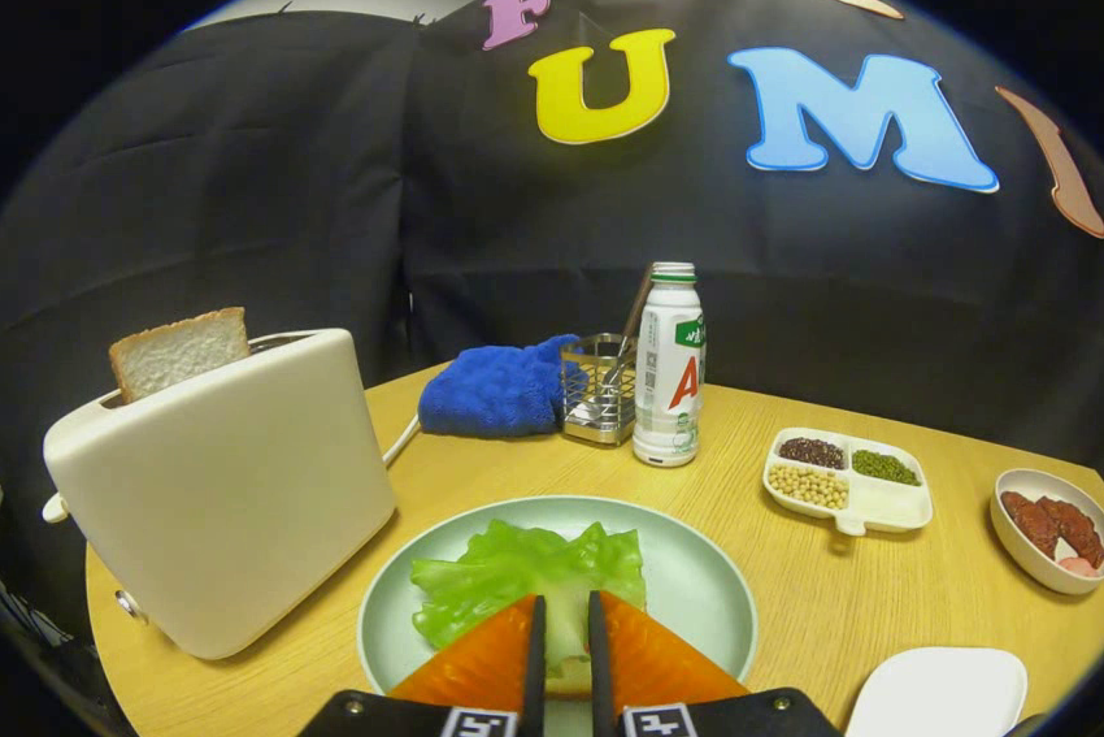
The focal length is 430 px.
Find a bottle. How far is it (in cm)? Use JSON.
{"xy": [669, 369], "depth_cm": 34.3}
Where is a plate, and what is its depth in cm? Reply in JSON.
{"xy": [695, 571], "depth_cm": 24.1}
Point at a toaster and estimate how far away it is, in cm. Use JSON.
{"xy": [227, 493], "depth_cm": 16.5}
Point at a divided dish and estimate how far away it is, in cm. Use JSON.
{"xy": [870, 499], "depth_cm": 27.9}
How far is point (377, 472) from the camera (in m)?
0.285
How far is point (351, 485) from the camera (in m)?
0.259
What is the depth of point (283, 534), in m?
0.204
